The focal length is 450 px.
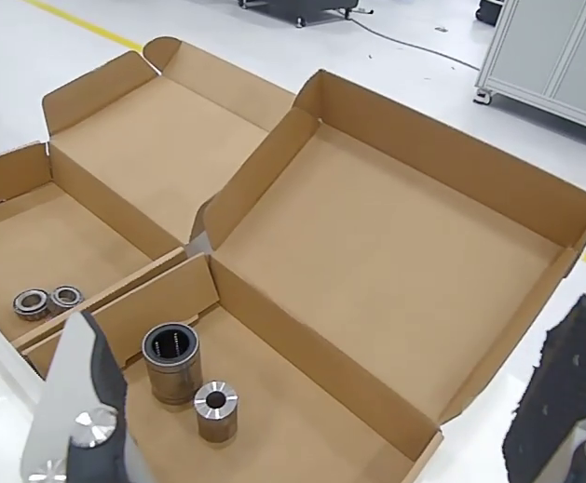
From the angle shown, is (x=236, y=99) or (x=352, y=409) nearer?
(x=352, y=409)

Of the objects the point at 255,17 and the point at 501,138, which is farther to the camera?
the point at 255,17

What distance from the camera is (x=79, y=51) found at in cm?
283.7

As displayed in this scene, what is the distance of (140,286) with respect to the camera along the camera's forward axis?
19.55 inches

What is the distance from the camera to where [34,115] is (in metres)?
2.169

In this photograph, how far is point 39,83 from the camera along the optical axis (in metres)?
2.438

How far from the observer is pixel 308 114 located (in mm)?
523

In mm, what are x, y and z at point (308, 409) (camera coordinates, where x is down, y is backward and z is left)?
(177, -450, -13)

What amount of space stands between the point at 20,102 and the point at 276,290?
228.0 cm

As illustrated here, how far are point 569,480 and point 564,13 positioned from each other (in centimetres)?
317.2

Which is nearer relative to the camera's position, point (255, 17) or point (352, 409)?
point (352, 409)

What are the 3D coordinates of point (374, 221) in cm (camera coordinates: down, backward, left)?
(-2.0, -47.7, -8.4)

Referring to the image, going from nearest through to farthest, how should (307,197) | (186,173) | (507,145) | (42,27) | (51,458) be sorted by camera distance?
1. (51,458)
2. (307,197)
3. (186,173)
4. (507,145)
5. (42,27)

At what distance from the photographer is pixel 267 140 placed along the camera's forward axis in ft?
1.646

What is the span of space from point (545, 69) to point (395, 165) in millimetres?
2797

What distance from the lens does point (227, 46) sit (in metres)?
3.241

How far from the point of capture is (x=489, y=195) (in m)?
0.444

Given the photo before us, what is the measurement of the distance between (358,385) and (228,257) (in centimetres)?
20.2

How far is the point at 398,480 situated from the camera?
0.398m

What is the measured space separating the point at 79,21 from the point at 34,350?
136.63 inches

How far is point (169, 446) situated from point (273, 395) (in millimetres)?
111

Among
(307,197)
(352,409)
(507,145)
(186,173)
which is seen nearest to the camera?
(352,409)

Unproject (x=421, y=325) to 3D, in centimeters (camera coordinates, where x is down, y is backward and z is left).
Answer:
(8.2, -41.7, -12.1)
